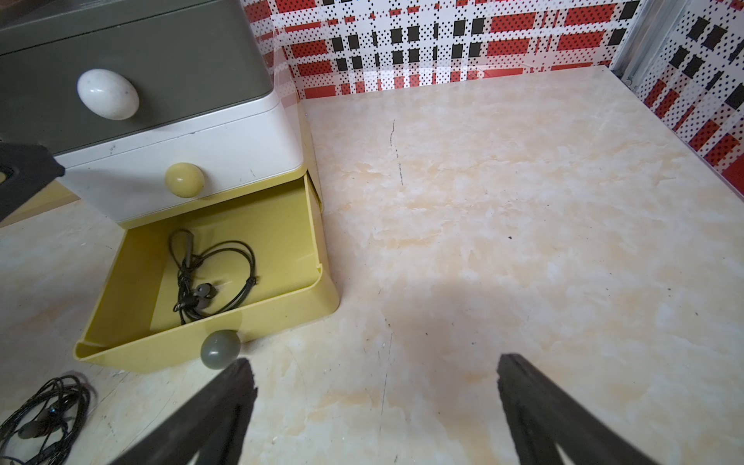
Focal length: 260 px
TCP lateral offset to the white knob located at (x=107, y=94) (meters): 0.17 left
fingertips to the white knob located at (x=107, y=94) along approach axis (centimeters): 12
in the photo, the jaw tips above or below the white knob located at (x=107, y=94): below
